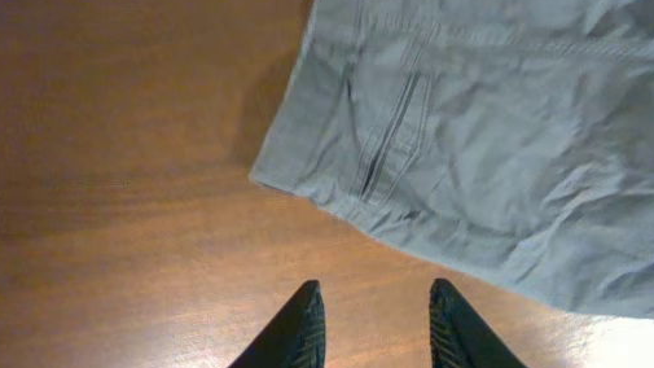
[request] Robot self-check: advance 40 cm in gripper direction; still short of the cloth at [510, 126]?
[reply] no
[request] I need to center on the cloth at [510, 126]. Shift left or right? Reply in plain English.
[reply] To reach the cloth at [510, 126], the hand has to go right.
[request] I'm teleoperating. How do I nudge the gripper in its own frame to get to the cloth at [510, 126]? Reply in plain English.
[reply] The hand-frame displacement from the fingertips to the cloth at [510, 126] is 11.3 cm right, 6.8 cm down and 27.0 cm forward.
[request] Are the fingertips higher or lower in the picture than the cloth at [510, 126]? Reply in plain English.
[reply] In the picture, the fingertips appear lower than the cloth at [510, 126].
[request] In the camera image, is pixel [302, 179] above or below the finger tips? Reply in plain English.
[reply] In the camera image, pixel [302, 179] is above the finger tips.
